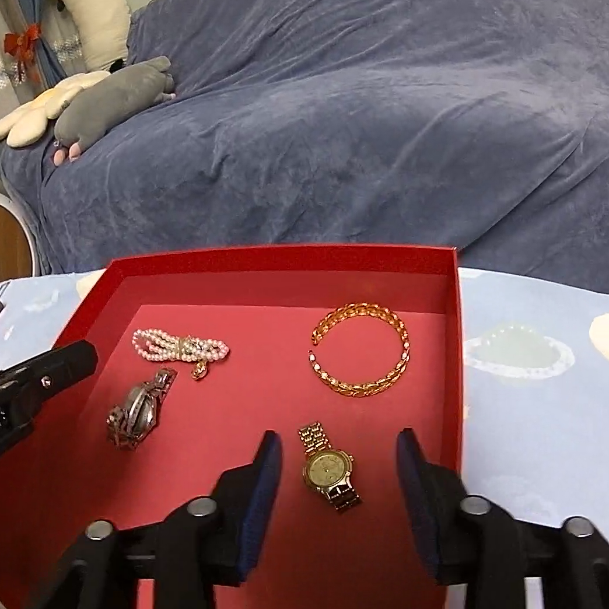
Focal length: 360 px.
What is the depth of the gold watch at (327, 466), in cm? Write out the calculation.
Actual span: about 2.2 cm
Edge pixels: (303, 471), (353, 462)
Apparent span = sqrt((353 - 303)^2 + (471 - 462)^2) = 51 px
Distance = focal length * actual span / apparent span = 360 * 2.2 / 51 = 15.5 cm
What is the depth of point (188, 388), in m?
0.205
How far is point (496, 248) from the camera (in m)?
0.589
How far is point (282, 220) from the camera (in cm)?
67.4
